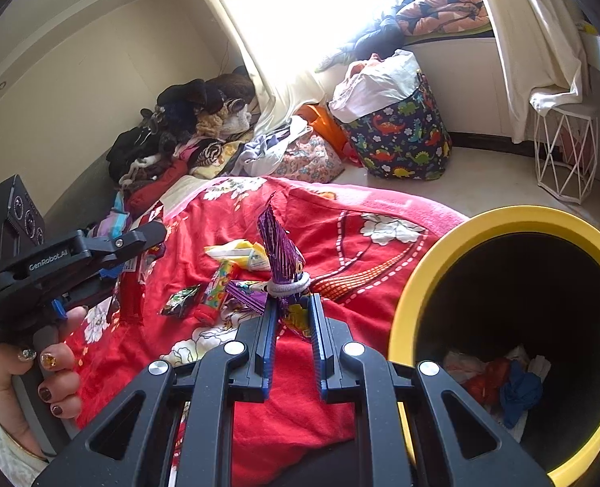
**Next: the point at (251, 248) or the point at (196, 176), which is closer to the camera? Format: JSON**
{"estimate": "point at (251, 248)"}

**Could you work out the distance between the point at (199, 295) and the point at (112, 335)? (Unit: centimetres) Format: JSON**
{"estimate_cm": 25}

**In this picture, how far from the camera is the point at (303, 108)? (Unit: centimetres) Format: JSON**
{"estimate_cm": 147}

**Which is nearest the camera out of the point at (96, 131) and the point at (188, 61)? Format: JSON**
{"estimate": "point at (96, 131)"}

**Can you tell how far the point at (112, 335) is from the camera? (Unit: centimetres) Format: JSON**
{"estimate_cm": 36}

